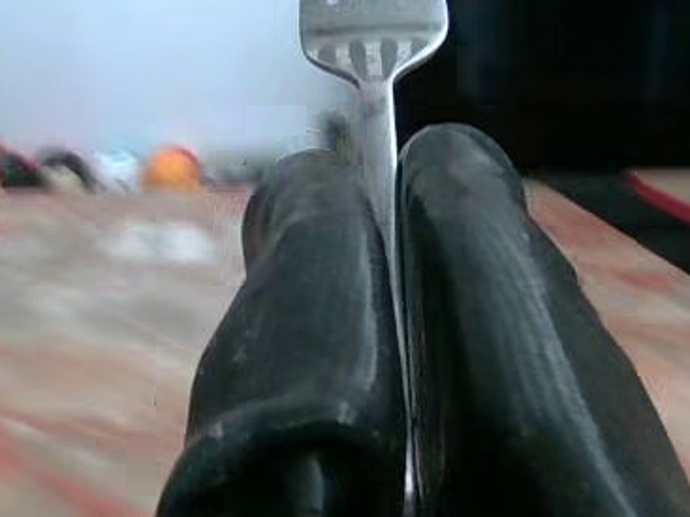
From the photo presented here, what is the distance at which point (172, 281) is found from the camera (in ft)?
2.087

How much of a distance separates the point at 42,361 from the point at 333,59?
16.88 inches

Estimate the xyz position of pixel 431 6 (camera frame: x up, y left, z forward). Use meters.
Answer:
(0.037, -0.012, 0.112)

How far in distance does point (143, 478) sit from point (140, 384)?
0.098 m

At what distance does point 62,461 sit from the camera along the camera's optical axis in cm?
38.3

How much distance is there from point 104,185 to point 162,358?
830 millimetres

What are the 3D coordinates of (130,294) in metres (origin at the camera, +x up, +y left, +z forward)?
(-0.029, 0.173, 0.601)

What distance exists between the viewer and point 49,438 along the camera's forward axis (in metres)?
0.400

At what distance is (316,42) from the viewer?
0.365ft

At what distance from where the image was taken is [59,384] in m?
0.455

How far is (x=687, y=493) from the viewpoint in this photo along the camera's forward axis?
73mm

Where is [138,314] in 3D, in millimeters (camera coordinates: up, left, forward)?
(-42, 156, 561)

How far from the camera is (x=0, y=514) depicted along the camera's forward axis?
0.341 metres

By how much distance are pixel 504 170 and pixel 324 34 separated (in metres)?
0.037

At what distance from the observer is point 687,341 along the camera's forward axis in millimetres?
576

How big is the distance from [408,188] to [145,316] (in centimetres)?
49.8

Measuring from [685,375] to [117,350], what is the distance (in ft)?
1.254

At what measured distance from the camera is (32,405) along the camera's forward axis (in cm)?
43.0
